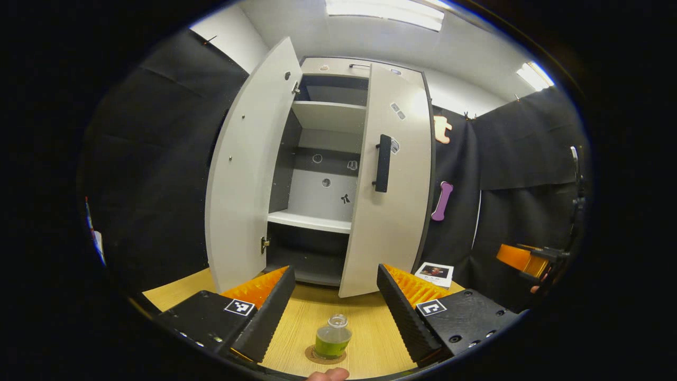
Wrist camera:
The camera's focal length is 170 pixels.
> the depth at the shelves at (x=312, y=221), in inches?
19.5
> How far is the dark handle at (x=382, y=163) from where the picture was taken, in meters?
0.376
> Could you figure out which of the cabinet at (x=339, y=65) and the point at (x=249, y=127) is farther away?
cabinet at (x=339, y=65)
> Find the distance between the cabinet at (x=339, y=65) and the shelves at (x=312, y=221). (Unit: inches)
26.5
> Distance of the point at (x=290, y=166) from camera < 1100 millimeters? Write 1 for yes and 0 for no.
1
